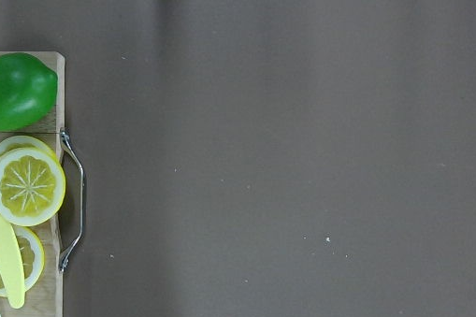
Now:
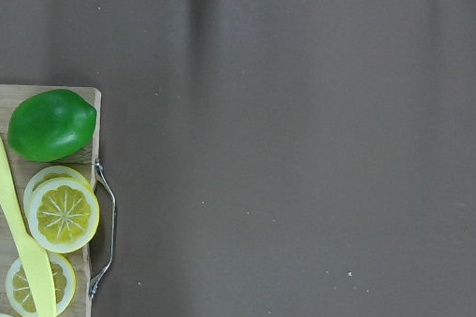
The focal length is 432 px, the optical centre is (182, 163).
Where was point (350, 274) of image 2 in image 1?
[328, 239]
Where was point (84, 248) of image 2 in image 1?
[52, 220]
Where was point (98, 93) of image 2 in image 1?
[61, 57]
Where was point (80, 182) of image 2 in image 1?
[44, 152]
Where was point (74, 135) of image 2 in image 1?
[33, 101]
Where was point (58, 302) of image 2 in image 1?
[26, 277]
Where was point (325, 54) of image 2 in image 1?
[300, 11]
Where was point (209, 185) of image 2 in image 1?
[181, 152]
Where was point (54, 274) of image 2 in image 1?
[21, 248]
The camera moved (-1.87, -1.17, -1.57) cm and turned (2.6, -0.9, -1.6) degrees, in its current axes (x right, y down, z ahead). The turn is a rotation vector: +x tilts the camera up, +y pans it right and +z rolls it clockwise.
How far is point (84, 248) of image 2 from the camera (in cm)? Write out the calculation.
Match in image 1: (52, 220)
Lens distortion: small
Without the rotation = (52, 220) rotated by (-2.6, 0.9, 1.6) degrees = (57, 236)
Disparity in x = 57 - 84 = -27 px
Pixels from centre = 57 - 182 = -125 px
Depth = (focal length * move right - pixels from centre * move ahead) / disparity = (432 * (-1.87) - (-125) * (-1.57)) / (-27) = (-807.84 - 196.25) / (-27) = -1004.09 / (-27) = 37.2 cm
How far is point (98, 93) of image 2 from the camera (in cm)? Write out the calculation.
Match in image 1: (61, 57)
Lens distortion: small
Without the rotation = (61, 57) rotated by (-2.6, 0.9, 1.6) degrees = (72, 75)
Disparity in x = 72 - 98 = -26 px
Pixels from centre = 72 - 182 = -110 px
Depth = (focal length * move right - pixels from centre * move ahead) / disparity = (432 * (-1.87) - (-110) * (-1.57)) / (-26) = (-807.84 - 172.7) / (-26) = -980.54 / (-26) = 37.7 cm
